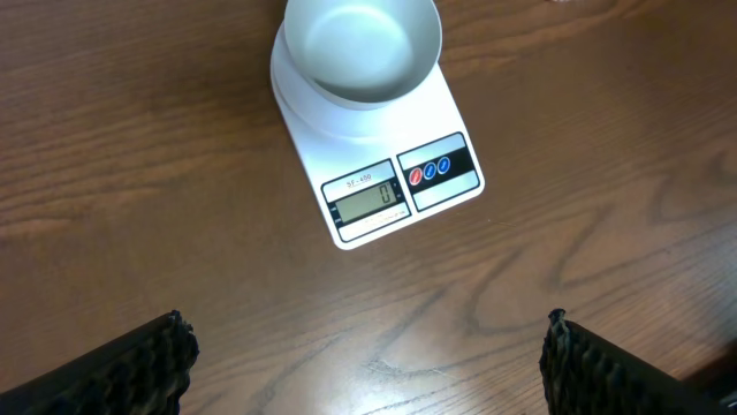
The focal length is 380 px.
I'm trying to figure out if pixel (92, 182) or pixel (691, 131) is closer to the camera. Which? pixel (92, 182)
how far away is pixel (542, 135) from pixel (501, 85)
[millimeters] 67
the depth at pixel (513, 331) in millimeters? 358
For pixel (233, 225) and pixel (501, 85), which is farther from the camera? pixel (501, 85)
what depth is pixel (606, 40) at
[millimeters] 411
